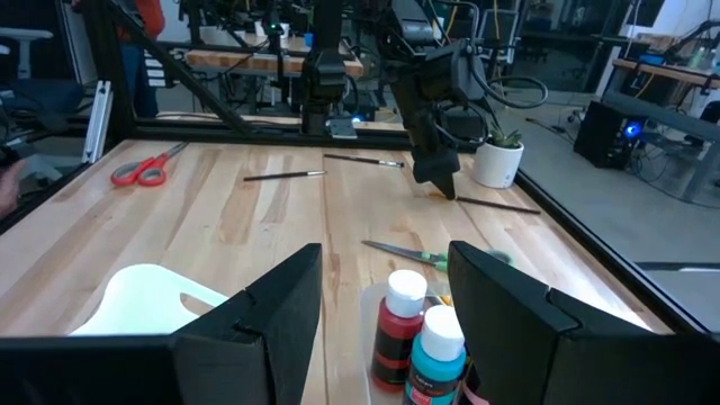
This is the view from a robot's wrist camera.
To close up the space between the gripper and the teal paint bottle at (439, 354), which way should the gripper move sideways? right
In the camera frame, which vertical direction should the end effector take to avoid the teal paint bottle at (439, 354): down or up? up
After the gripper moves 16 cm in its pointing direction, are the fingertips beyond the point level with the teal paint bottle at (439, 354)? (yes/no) yes
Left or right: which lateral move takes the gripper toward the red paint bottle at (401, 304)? right
